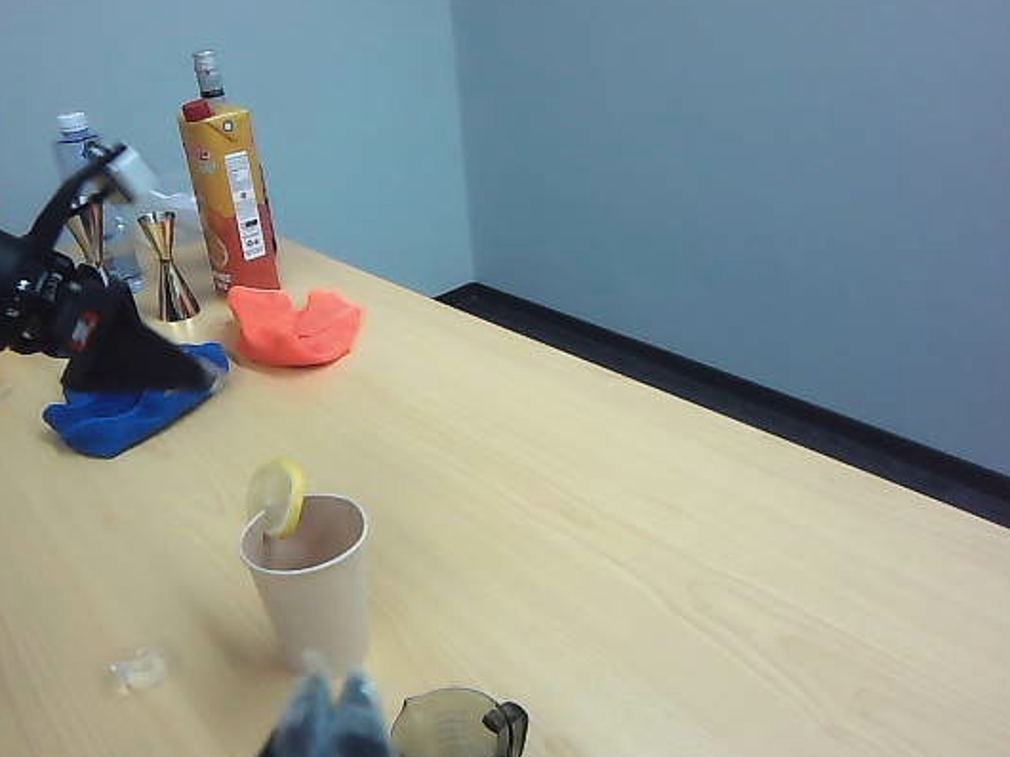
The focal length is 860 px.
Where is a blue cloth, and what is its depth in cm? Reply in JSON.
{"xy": [122, 409], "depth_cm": 84.0}
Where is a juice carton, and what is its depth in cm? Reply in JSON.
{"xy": [225, 195], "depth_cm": 104.0}
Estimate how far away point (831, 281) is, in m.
1.886
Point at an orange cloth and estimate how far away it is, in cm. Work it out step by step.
Location: (294, 325)
Opposite edges: (236, 326), (360, 329)
Size in pixels = √((360 − 236)² + (329 − 326)²) = 124 px
Real size ≈ 13.6 cm
Depth = focal length × real size / size in pixels = 860 × 13.6 / 124 = 94.3 cm
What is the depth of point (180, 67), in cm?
208.2
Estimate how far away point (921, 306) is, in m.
1.747
